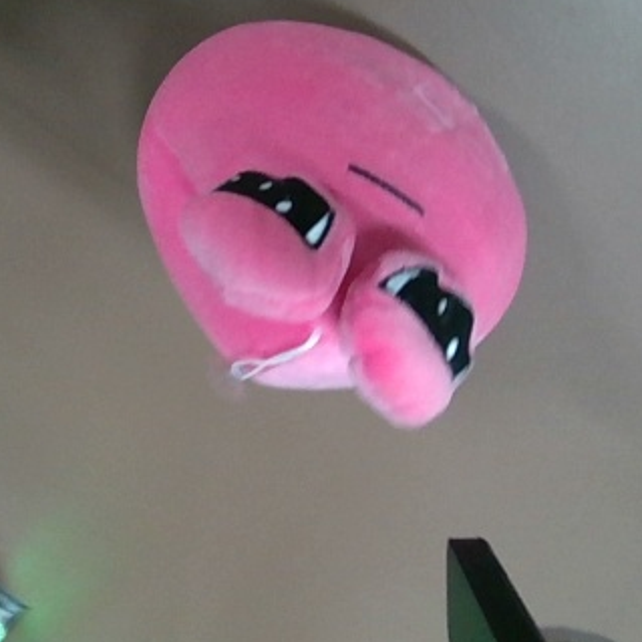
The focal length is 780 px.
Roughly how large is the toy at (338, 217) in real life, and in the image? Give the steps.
Physical size ~ 17.7 cm
Opposite edges: (139, 159), (519, 271)
Apparent size = sqrt((519 - 139)**2 + (271 - 159)**2) = 396 px
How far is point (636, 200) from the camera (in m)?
0.39
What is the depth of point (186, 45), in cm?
41.5
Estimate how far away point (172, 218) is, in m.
0.33
